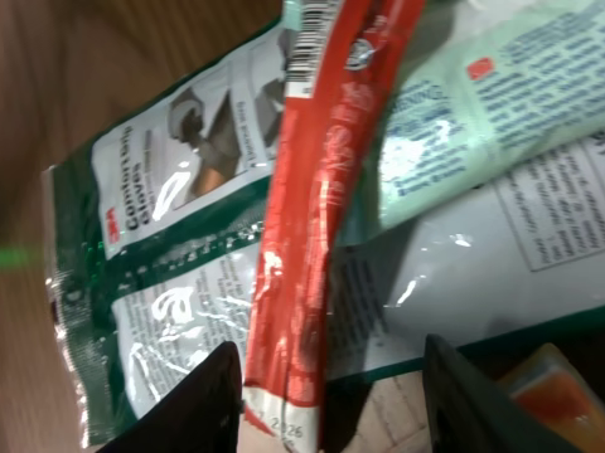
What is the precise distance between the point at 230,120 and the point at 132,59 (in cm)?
8.7

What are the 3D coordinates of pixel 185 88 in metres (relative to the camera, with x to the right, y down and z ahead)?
(-0.048, -0.058, 0.173)

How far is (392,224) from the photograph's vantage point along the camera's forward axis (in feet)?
0.35

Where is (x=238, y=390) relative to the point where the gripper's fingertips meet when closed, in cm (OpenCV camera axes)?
(-1.9, 0.3, 0.0)

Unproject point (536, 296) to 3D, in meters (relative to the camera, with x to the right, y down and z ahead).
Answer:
(0.060, 0.018, 0.102)

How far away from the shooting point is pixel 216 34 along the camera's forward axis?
177 millimetres

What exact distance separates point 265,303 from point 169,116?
3.94 inches

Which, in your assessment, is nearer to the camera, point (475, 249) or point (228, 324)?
point (475, 249)

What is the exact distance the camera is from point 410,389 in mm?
125

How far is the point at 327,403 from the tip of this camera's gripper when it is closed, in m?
0.05

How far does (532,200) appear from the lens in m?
0.10

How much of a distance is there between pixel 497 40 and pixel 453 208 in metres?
0.04

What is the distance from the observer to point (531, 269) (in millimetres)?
102

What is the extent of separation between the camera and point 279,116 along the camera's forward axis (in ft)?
0.46

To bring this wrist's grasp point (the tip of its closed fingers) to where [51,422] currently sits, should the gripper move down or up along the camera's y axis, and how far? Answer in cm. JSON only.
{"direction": "down", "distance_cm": 6.2}

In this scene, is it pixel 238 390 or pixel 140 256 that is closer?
pixel 238 390

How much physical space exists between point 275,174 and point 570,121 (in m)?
0.07

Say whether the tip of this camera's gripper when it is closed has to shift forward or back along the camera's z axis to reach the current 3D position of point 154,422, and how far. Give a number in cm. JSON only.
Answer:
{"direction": "back", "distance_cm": 3.3}

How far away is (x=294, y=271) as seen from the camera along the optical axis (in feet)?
0.35

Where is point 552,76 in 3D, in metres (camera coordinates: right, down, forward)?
(0.052, -0.031, 0.081)

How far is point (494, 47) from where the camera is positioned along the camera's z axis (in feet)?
0.30

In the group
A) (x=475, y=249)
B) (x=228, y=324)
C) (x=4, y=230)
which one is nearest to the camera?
(x=475, y=249)

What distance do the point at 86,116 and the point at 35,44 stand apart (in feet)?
0.24

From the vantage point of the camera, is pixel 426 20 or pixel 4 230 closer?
pixel 426 20

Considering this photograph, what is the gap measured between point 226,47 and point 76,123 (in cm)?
9.9

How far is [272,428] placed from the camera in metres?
0.12

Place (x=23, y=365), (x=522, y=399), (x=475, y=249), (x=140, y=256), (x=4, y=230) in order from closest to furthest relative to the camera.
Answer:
(x=522, y=399)
(x=475, y=249)
(x=140, y=256)
(x=23, y=365)
(x=4, y=230)
